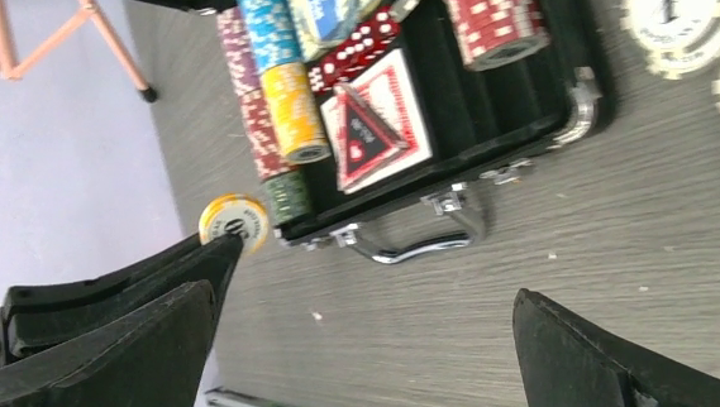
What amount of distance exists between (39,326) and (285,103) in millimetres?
211

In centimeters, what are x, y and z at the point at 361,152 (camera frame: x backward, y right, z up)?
(-34.8, 0.1, 3.2)

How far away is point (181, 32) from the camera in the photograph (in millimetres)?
633

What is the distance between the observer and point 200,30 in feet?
1.936

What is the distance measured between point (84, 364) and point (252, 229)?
23.6 cm

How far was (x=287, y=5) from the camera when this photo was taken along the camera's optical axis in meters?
0.400

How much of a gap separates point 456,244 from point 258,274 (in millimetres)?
314

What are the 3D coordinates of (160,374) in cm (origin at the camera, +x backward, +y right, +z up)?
(-11.4, -4.2, -3.6)

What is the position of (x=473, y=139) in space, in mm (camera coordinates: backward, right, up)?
(-292, 61, 34)

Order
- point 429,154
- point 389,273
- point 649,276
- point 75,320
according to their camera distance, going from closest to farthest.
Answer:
point 649,276 → point 75,320 → point 429,154 → point 389,273

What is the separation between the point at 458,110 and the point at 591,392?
220 mm

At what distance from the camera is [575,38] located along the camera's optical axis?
0.747 feet

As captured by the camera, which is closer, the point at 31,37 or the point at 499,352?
the point at 499,352

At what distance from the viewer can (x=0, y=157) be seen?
2.353 feet

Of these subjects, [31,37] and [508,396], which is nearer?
[508,396]

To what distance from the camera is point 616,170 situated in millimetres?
251

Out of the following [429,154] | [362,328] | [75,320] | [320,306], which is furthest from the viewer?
[320,306]

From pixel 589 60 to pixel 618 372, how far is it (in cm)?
17.5

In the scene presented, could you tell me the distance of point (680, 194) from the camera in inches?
9.05

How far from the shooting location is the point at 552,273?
11.39 inches

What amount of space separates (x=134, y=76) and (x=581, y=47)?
609 mm

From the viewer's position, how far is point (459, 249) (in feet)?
1.118

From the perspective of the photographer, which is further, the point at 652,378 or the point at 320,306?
the point at 320,306
